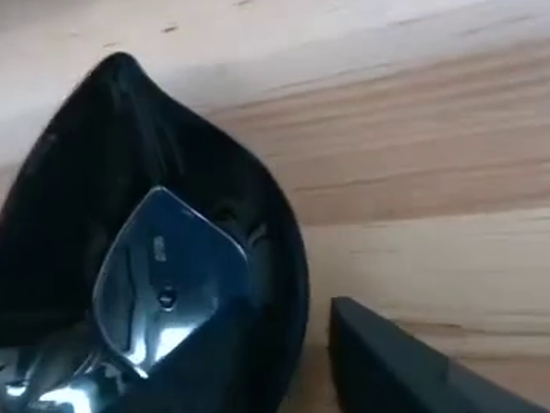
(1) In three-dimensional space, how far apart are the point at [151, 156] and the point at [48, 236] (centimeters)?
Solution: 3.2
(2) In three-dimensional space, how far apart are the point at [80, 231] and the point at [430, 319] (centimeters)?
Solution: 8.2
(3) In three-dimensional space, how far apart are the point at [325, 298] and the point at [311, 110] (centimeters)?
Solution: 4.5
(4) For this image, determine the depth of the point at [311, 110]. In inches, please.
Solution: 4.8
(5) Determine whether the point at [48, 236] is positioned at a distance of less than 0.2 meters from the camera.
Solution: yes
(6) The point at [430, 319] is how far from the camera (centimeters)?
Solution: 10.6
